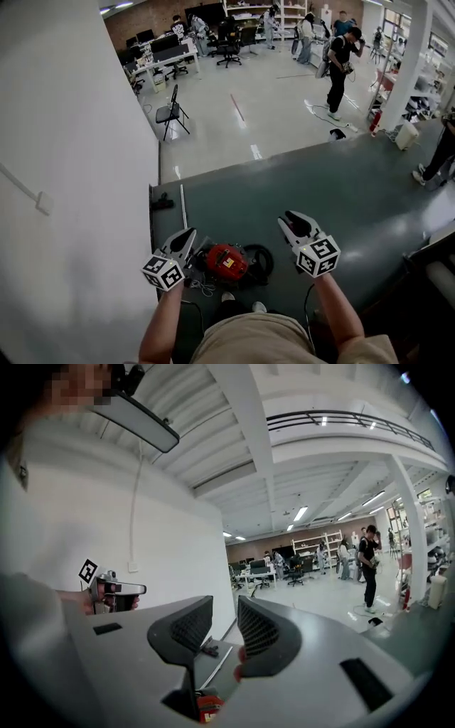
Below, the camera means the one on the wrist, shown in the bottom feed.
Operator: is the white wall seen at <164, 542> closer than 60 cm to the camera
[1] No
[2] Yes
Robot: 1
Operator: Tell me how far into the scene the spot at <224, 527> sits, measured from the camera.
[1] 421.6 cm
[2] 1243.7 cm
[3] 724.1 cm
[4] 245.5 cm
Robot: 1
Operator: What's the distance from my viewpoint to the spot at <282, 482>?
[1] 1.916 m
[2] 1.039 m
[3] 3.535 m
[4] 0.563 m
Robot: 1
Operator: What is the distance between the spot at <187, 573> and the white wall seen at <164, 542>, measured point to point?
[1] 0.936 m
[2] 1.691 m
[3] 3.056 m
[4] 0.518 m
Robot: 4
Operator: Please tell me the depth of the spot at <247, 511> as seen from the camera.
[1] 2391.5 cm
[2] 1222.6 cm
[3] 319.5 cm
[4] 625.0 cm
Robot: 3
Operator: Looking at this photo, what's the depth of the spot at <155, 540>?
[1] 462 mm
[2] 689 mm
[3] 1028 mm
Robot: 3
